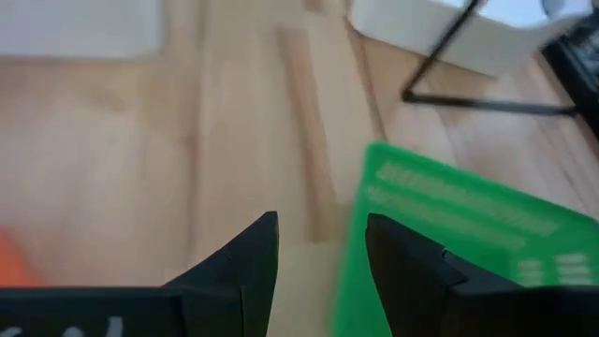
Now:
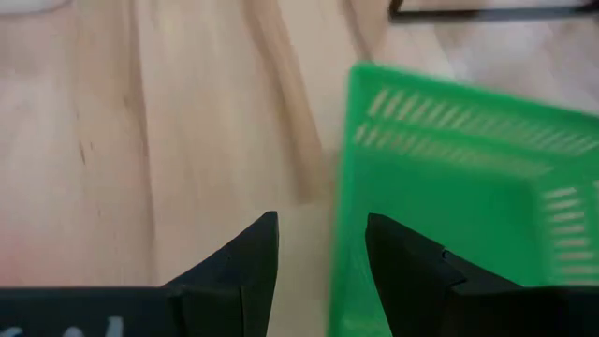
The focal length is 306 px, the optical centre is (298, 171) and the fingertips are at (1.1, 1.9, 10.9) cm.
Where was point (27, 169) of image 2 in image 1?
[98, 190]
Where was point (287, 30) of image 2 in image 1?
[318, 98]
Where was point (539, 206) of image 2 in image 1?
[514, 273]
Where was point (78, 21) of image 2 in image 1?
[158, 69]
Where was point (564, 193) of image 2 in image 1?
[533, 264]
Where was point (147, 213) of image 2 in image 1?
[188, 240]
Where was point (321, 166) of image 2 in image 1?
[335, 214]
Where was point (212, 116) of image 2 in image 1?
[251, 161]
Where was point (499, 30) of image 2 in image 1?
[493, 119]
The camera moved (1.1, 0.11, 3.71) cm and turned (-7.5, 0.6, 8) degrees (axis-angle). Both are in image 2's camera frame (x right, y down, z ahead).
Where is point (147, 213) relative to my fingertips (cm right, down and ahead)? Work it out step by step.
In image 1: (188, 240)
Lens distortion: small
Without the rotation = (188, 240) rotated by (7.5, -0.6, -8) degrees = (195, 214)
Shift in x = 195 - 147 = 48 px
Pixels from centre = 195 - 298 = -103 px
Depth = (focal length * move right - pixels from centre * move ahead) / shift = (306 * 1.1 - (-103) * 3.71) / 48 = (336.6 - (-382.13)) / 48 = 718.73 / 48 = 15.0 cm
Right of the camera = (x - centre x) * depth / focal length = (147 - 298) * 15.0 / 306 = -7.4 cm
Down from the camera = (y - centre y) * depth / focal length = (213 - 171) * 15.0 / 306 = 2.1 cm
Offset = (right, down, depth) - fingertips = (-7.4, 2.1, 15.0) - (1.1, 1.9, 10.9) = (-8.5, 0.2, 4.1) cm
If I closed now, would that point be between the fingertips? no
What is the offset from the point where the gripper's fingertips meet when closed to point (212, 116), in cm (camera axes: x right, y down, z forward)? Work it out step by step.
In image 1: (251, 161)
Lens distortion: small
Without the rotation = (251, 161) rotated by (7.5, -0.6, -8) degrees = (243, 128)
Shift in x = 243 - 212 = 31 px
Pixels from centre = 243 - 298 = -55 px
Depth = (focal length * move right - pixels from centre * move ahead) / shift = (306 * 1.1 - (-55) * 3.71) / 31 = (336.6 - (-204.05)) / 31 = 540.65 / 31 = 17.4 cm
Right of the camera = (x - centre x) * depth / focal length = (212 - 298) * 17.4 / 306 = -4.9 cm
Down from the camera = (y - centre y) * depth / focal length = (116 - 171) * 17.4 / 306 = -3.1 cm
Offset = (right, down, depth) - fingertips = (-4.9, -3.1, 17.4) - (1.1, 1.9, 10.9) = (-6.0, -5.0, 6.5) cm
If I closed now, would that point be between the fingertips? no
